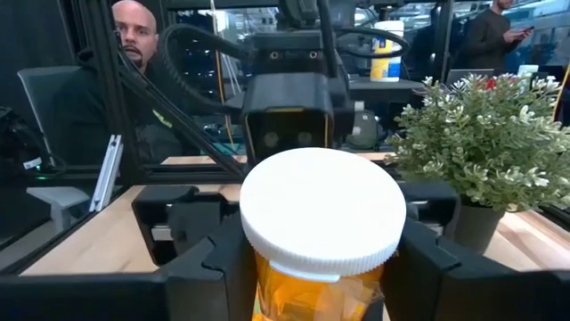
Give me the depth of the surface at 61,174.
[A] 97.6 cm
[B] 61.0 cm
Answer: [B] 61.0 cm
Give me the depth of the white cap at 321,214.
[A] 3.5 cm
[B] 5.0 cm
[C] 7.2 cm
[D] 2.4 cm
Answer: [C] 7.2 cm
Give me the depth of the surface at 512,100.
[A] 54.7 cm
[B] 29.2 cm
[C] 15.6 cm
Answer: [B] 29.2 cm
Give me the depth of the surface at 533,169.
[A] 42.7 cm
[B] 25.6 cm
[C] 9.2 cm
[D] 15.3 cm
Answer: [B] 25.6 cm
Give me the depth of the surface at 492,266.
[A] 3.2 cm
[B] 11.3 cm
[C] 6.0 cm
Answer: [C] 6.0 cm
Give me the depth of the surface at 552,157.
[A] 12.6 cm
[B] 26.6 cm
Answer: [B] 26.6 cm
